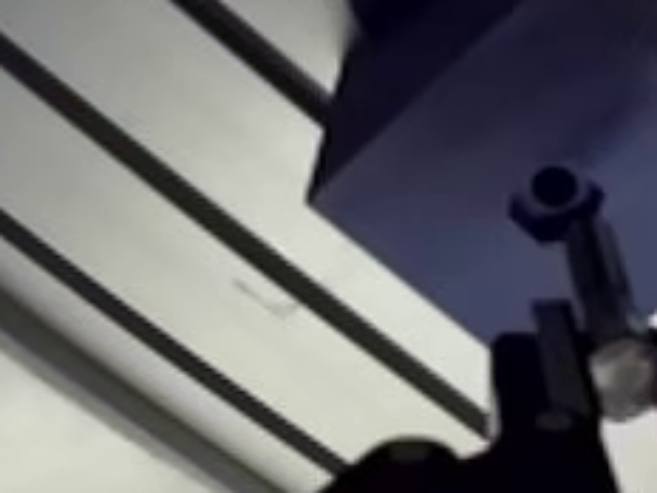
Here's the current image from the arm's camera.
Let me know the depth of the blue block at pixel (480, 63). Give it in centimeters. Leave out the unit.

20.7

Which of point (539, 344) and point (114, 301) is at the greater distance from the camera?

point (114, 301)

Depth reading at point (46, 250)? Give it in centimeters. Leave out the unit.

33.9

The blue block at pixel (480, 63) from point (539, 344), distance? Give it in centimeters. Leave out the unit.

6.8

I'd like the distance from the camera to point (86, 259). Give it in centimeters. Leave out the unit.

33.0

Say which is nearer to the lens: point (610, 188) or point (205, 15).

point (610, 188)

